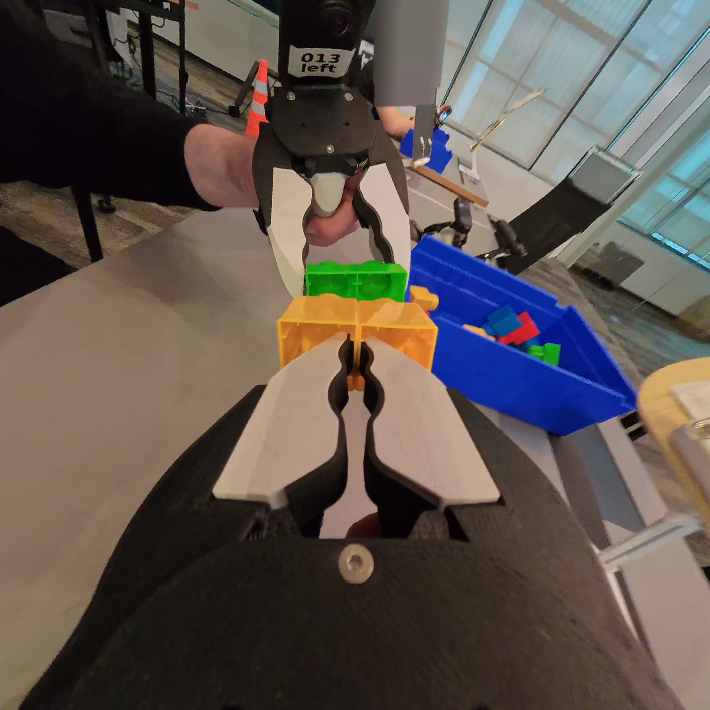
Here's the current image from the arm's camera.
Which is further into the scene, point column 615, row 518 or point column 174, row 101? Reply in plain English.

Point column 174, row 101 sits farther back.

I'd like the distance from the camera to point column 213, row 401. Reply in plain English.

Point column 213, row 401 sits about 25.8cm away.

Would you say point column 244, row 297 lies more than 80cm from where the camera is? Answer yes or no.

no

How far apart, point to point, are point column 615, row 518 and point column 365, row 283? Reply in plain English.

About 41.5cm apart.

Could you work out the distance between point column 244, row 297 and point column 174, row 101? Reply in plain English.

The distance is about 361.6cm.

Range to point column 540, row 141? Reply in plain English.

The depth is 405.6cm.

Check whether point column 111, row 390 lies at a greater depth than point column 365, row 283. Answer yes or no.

yes

